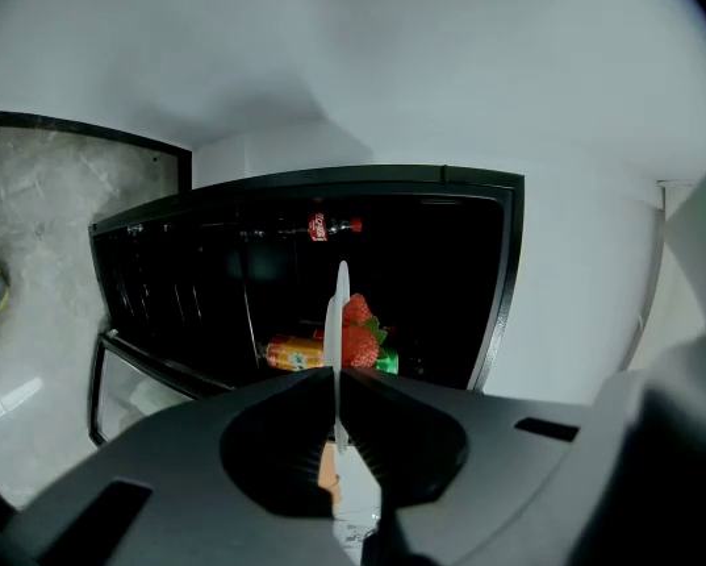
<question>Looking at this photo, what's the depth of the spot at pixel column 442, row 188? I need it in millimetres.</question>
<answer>195 millimetres</answer>
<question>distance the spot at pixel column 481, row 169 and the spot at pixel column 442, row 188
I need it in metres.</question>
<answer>0.054 metres</answer>
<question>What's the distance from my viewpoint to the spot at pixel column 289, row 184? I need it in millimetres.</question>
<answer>208 millimetres</answer>
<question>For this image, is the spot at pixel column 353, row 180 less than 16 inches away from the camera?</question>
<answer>yes</answer>
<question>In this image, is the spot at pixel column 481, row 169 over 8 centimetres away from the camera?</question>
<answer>yes</answer>
